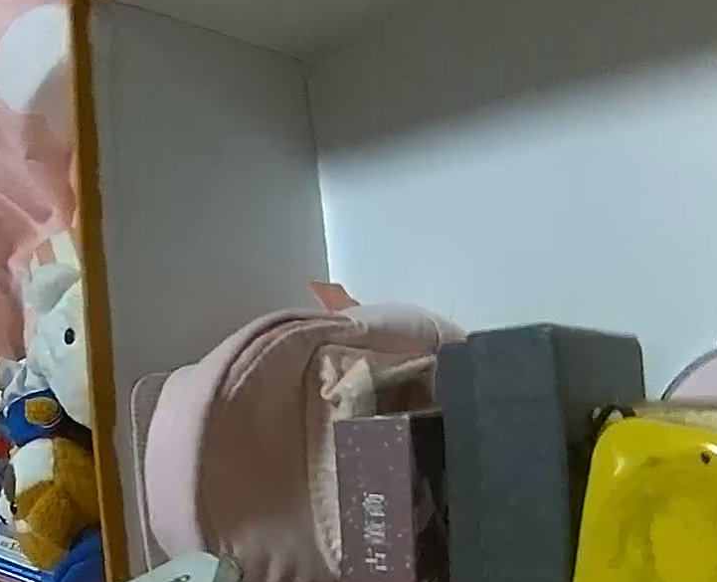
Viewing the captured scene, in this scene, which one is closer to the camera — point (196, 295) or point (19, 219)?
point (196, 295)

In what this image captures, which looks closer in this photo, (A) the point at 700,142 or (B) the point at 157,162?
(A) the point at 700,142

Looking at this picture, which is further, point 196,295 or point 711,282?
point 196,295

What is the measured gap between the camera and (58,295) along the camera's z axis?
0.319m

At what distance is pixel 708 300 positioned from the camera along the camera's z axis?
202 millimetres

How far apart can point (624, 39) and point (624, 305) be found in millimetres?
88

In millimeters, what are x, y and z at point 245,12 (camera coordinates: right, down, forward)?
(-37, -107, 267)

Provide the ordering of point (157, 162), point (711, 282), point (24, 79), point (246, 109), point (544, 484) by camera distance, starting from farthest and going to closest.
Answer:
1. point (24, 79)
2. point (246, 109)
3. point (157, 162)
4. point (711, 282)
5. point (544, 484)

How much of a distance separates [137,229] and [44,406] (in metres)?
0.149

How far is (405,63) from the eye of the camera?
0.928 feet

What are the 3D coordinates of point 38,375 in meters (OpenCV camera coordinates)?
(-0.155, 0.038, 0.338)

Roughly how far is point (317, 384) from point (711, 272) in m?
0.120

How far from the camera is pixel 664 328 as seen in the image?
0.688 feet

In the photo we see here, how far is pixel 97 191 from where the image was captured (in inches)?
8.76

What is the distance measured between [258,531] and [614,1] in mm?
203

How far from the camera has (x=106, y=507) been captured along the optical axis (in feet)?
0.651

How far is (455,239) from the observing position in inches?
10.33

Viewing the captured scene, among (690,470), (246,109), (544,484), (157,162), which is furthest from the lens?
(246,109)

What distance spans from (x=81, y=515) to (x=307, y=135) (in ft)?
0.654

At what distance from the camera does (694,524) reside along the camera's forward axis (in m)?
0.134

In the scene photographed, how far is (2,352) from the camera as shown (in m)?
0.383

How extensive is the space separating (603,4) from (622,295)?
99 mm

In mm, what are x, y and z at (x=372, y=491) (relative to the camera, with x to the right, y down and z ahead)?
(4, 47, 173)
